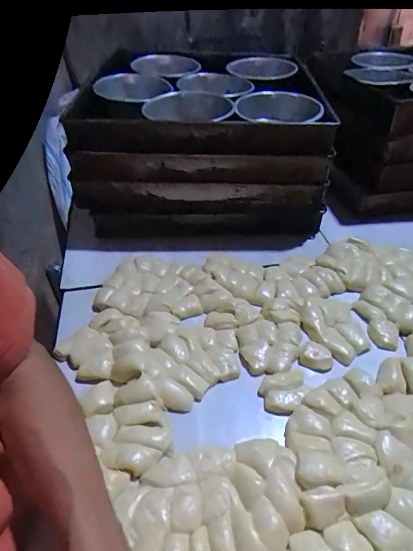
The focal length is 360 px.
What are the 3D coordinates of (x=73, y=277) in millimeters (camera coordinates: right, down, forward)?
(-248, 5, 671)

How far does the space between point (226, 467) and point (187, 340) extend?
0.554ft

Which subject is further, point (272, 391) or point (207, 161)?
point (207, 161)

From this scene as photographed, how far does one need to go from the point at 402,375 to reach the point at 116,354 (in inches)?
14.68

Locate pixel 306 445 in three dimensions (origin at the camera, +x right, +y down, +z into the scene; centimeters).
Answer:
(10.9, 18.6, 39.1)

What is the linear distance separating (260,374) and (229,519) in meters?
0.171

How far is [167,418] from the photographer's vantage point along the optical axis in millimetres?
432

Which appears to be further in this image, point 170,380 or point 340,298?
point 340,298

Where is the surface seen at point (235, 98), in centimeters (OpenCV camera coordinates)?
(5.2, -32.4, 65.4)

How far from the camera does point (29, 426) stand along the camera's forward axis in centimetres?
31.3

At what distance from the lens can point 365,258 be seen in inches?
24.87

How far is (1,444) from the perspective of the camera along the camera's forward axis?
332mm

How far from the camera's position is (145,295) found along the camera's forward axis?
57.4cm

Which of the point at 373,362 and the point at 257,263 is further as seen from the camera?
the point at 257,263

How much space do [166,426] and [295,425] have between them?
0.499 ft

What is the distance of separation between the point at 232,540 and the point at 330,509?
98 mm

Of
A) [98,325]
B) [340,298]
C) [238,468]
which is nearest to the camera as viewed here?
[238,468]

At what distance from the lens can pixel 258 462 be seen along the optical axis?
0.383 m

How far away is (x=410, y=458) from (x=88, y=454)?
33.2 centimetres

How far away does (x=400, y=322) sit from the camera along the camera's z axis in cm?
53.2

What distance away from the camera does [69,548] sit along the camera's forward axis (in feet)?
0.871

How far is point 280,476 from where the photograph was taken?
368mm

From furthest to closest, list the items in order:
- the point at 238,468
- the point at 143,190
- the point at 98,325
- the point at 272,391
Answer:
1. the point at 143,190
2. the point at 98,325
3. the point at 272,391
4. the point at 238,468
